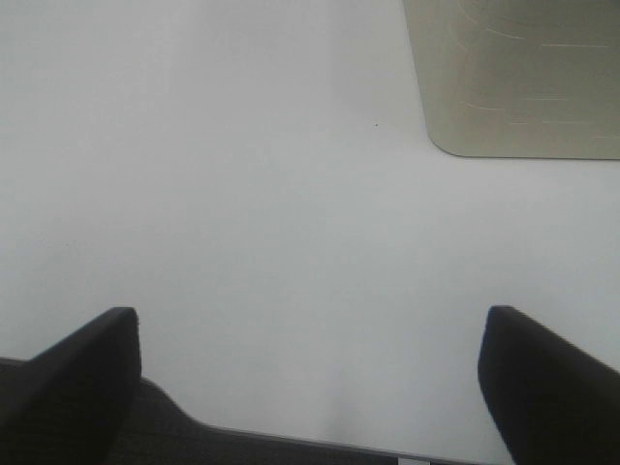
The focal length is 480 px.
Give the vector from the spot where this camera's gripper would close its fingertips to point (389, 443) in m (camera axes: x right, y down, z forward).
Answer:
(0.048, 0.108, 0.178)

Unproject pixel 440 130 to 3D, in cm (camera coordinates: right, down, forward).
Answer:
(11.0, -7.2, 41.0)

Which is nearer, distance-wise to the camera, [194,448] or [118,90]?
[194,448]

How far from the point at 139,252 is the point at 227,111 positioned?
0.155m

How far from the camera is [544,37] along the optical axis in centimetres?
30.8

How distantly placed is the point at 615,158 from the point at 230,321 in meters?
0.346

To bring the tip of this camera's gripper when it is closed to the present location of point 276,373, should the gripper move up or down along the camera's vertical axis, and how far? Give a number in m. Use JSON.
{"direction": "down", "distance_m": 0.073}

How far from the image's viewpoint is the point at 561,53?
0.318 m

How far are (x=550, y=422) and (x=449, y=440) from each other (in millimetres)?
234

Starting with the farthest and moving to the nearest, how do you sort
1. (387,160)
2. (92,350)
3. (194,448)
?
(387,160) > (194,448) > (92,350)

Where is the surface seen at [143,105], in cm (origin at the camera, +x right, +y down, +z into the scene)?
(-15.3, -10.2, 44.8)

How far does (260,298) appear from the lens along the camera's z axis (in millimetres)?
348

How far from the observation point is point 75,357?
91 mm

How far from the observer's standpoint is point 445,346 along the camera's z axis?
330 millimetres

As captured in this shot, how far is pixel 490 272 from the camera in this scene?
0.361 meters

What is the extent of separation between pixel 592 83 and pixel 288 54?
27.2 centimetres

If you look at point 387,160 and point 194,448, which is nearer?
point 194,448

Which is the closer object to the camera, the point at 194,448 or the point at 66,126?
the point at 194,448

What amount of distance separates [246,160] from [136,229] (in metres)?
0.106

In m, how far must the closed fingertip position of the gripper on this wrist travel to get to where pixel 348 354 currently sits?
0.217

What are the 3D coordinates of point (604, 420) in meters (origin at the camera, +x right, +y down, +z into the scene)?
(0.045, 0.032, 0.076)

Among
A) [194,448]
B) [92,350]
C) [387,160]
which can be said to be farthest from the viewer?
[387,160]

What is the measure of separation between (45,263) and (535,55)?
37.3 centimetres

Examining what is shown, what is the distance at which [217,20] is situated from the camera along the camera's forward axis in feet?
1.688

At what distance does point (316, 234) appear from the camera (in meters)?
0.377

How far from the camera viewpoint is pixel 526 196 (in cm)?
39.8

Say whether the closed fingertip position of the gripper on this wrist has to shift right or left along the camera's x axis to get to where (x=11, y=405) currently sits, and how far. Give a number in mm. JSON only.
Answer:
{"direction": "left", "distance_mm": 46}
